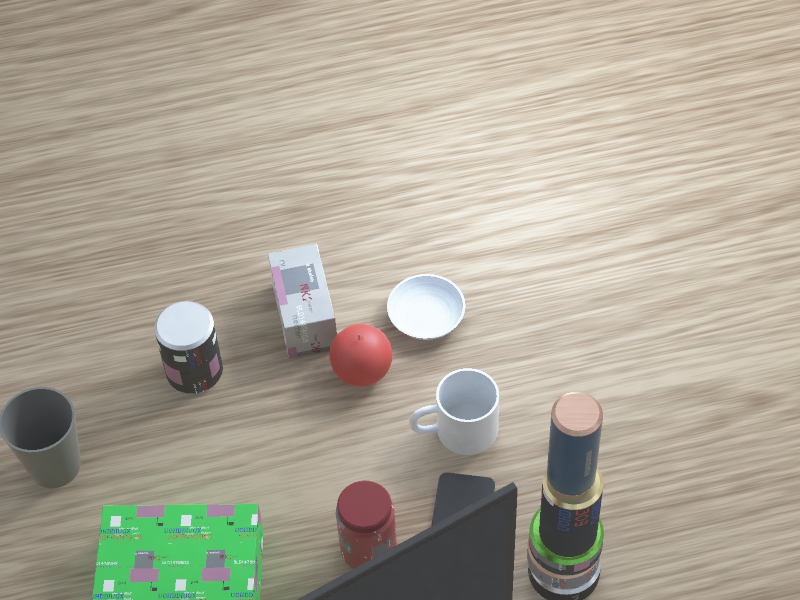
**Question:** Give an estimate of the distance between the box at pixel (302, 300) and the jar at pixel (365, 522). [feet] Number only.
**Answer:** 1

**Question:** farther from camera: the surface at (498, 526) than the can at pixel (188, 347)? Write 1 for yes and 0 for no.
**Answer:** 0

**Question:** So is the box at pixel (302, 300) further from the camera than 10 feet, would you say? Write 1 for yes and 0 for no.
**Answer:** 0

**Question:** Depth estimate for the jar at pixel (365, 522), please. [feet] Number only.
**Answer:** 7

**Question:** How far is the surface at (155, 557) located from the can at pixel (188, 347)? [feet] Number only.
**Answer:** 1

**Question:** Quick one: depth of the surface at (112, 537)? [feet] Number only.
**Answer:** 7

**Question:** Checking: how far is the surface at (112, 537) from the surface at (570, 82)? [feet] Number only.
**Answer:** 3

